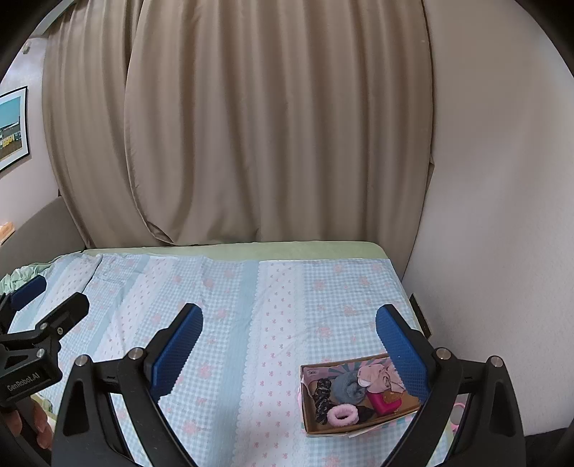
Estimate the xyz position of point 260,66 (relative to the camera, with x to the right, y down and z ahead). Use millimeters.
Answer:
(-95, -591, 564)

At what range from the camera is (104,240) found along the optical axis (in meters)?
1.008

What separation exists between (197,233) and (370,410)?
946 mm

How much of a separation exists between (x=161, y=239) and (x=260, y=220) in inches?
19.67

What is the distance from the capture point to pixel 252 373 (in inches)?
19.91

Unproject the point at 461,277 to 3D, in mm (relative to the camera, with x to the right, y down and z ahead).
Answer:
(574, 110, 566)

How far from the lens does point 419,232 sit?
0.861 m

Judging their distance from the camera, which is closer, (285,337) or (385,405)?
(385,405)

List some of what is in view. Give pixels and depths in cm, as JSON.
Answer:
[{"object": "box", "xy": [309, 417], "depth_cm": 36.7}]

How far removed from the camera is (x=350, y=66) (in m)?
0.537

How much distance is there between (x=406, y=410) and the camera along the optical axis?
1.151 ft

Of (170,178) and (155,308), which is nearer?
(155,308)

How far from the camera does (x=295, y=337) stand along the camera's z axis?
0.598 metres

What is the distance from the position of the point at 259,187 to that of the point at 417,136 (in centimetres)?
66.7

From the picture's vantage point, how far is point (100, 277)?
784 mm

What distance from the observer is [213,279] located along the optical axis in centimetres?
79.3

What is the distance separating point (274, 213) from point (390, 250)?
0.563 metres
